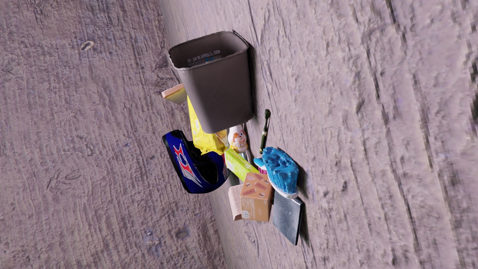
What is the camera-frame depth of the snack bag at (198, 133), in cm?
118.4
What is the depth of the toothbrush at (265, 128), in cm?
91.6
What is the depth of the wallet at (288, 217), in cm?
82.7
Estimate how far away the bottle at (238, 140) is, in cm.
112.5
